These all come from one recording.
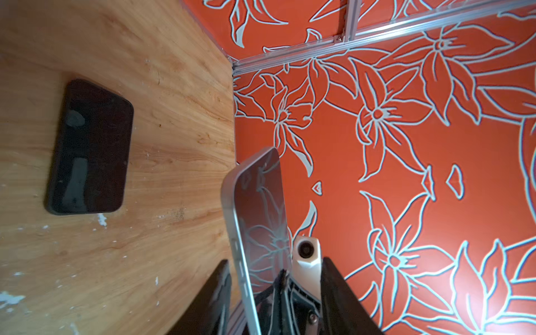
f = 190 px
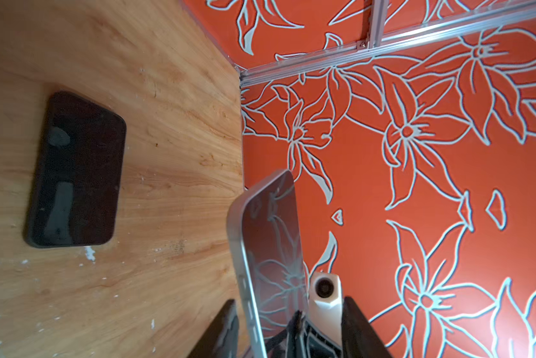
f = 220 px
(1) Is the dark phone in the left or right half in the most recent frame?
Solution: left
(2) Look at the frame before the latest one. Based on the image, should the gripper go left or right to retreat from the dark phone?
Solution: right
